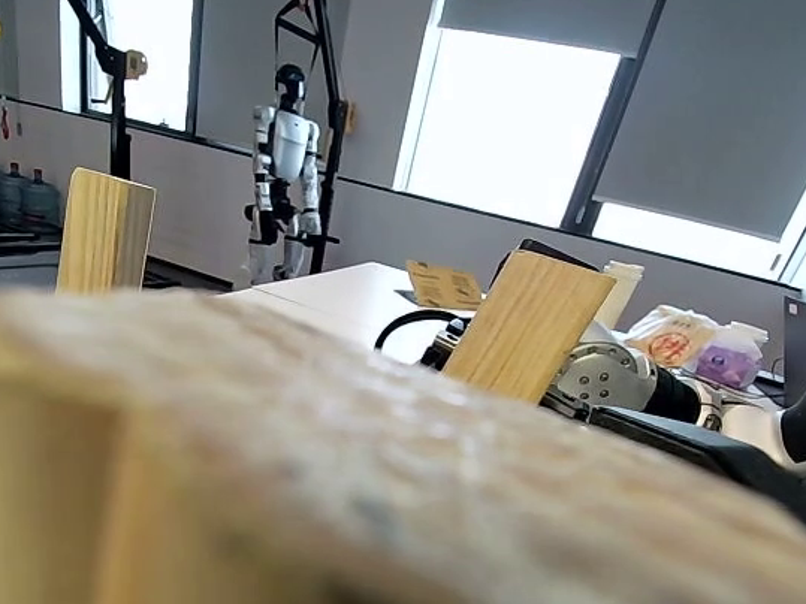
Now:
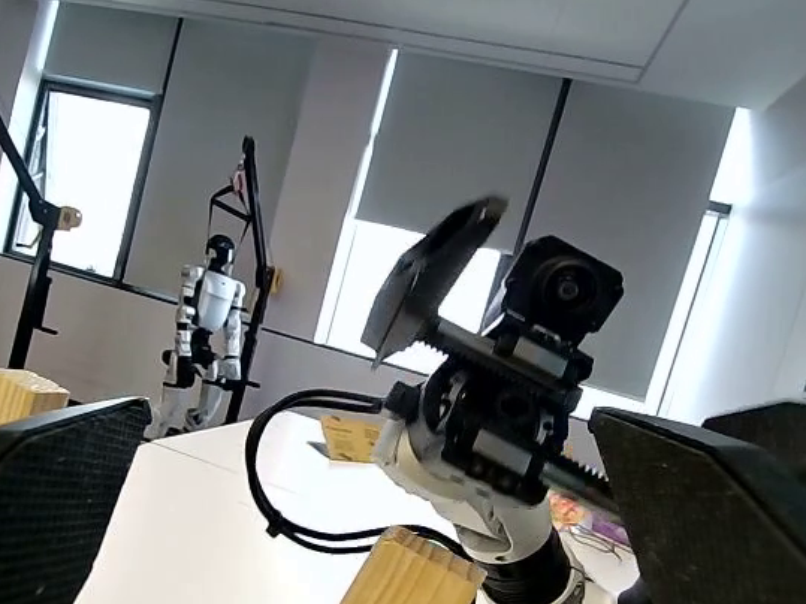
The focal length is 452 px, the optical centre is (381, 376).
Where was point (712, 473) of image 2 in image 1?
on the gripper
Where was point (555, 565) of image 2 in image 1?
moved
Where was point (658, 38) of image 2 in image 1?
out of view
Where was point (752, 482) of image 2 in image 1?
on the gripper
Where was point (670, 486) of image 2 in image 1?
on the gripper
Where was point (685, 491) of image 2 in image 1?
on the gripper
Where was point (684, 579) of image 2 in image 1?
on the gripper
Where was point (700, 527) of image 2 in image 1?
on the gripper
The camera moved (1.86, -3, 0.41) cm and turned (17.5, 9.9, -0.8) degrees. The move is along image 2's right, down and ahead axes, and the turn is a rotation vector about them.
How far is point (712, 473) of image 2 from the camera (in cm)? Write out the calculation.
Same point in image 1: it moves with the camera, so can't triangulate
Depth: about 6.2 cm
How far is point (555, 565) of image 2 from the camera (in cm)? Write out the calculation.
Same point in image 1: it moved, so can't triangulate
Depth: about 28.8 cm
